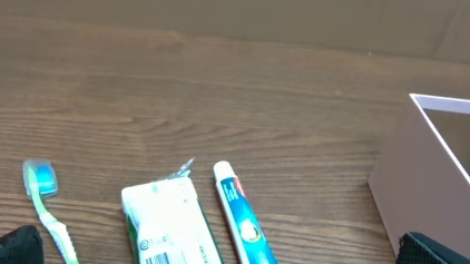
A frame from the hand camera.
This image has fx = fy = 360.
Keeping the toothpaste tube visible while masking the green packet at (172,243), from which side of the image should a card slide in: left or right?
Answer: Left
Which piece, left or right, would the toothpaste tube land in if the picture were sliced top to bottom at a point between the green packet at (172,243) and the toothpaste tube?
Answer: Right
